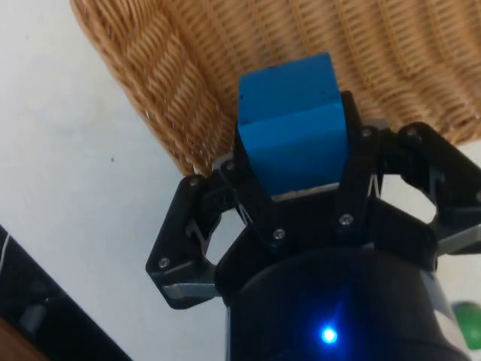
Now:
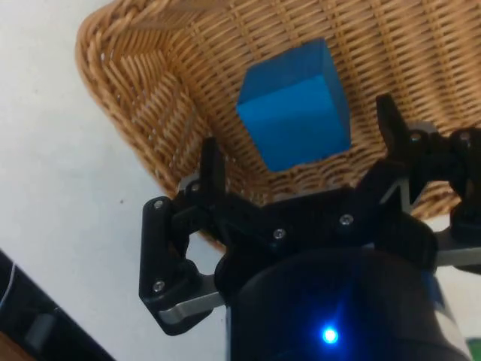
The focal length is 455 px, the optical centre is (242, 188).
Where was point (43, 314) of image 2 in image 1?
[38, 298]
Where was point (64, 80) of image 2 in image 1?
[53, 28]
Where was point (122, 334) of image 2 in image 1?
[116, 299]
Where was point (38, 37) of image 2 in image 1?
out of view
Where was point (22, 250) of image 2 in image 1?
[14, 212]
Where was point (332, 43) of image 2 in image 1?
out of view
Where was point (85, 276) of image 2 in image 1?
[78, 238]
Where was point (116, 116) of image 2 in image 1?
[106, 54]
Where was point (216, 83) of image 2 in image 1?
[206, 25]
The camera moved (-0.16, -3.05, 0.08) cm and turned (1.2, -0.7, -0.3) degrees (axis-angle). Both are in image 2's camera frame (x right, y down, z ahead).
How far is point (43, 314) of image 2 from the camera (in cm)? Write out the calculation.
Match in image 1: (38, 298)
Lens distortion: small
With the camera's turn undone = (38, 298) rotated by (-1.2, 0.7, 0.3) degrees = (43, 306)
Shift in y = 306 - 314 = -8 px, too small to triangulate
Depth by eye ≈ 173.2 cm
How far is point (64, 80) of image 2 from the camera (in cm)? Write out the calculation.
Match in image 1: (53, 28)
Lens distortion: small
With the camera's turn undone = (53, 28) rotated by (-1.2, 0.7, 0.3) degrees = (62, 38)
Shift in y = 38 - 80 = -42 px
Pixels from centre = 38 - 188 = -150 px
Depth = (focal length * move down - pixels from centre * move ahead) / shift = (455 * (-3.05) - (-150) * 0.08) / (-42) = (-1387.75 - (-12)) / (-42) = -1375.75 / (-42) = 32.8 cm
